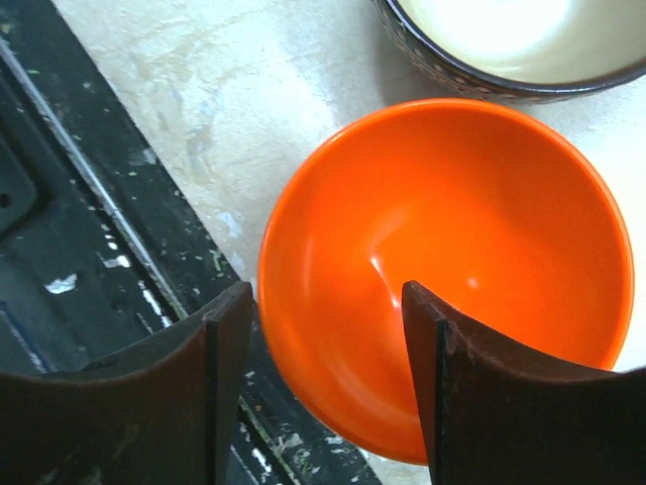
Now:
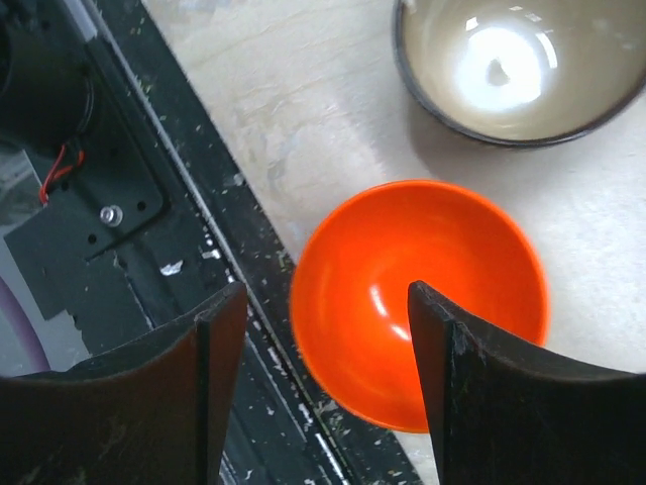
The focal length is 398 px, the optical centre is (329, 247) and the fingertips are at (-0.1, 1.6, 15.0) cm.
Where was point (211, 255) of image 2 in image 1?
[117, 263]
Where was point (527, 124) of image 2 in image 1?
[539, 66]
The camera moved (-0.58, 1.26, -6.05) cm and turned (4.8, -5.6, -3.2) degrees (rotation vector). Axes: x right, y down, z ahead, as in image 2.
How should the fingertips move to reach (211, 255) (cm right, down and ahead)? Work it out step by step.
In image 1: (117, 263)
Lens distortion: small
Without the rotation = (117, 263) rotated by (-4.8, 5.6, 3.2) degrees = (162, 285)
Parallax in x = 162 - 211 = -49 px
Pixels from centre = 162 - 329 = -167 px
Depth = (focal length * move right - pixels from centre * move ahead) / parallax = (398 * (-0.58) - (-167) * (-6.05)) / (-49) = (-230.84 - 1010.35) / (-49) = -1241.19 / (-49) = 25.3 cm
Right of the camera = (x - centre x) * depth / focal length = (211 - 329) * 25.3 / 398 = -7.5 cm
Down from the camera = (y - centre y) * depth / focal length = (255 - 247) * 25.3 / 398 = 0.5 cm
From the fingertips = (right, down, depth) - fingertips = (-7.5, 0.5, 25.3) - (-0.1, 1.6, 15.0) = (-7.4, -1.1, 10.3) cm
Would the fingertips close on that exact spot? no
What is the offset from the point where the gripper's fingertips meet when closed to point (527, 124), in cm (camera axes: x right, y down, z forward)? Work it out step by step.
In image 1: (539, 66)
Lens distortion: small
Without the rotation = (539, 66) rotated by (-4.8, 5.6, 3.2) degrees = (593, 109)
Parallax in x = 593 - 527 = 66 px
Pixels from centre = 593 - 329 = 264 px
Depth = (focal length * move right - pixels from centre * move ahead) / parallax = (398 * (-0.58) - 264 * (-6.05)) / 66 = (-230.84 - (-1597.2)) / 66 = 1366.36 / 66 = 20.7 cm
Right of the camera ≈ 10.4 cm
Down from the camera ≈ -6.5 cm
From the fingertips = (right, down, depth) - fingertips = (10.4, -6.5, 20.7) - (-0.1, 1.6, 15.0) = (10.5, -8.1, 5.7) cm
Would the fingertips close on that exact spot? no
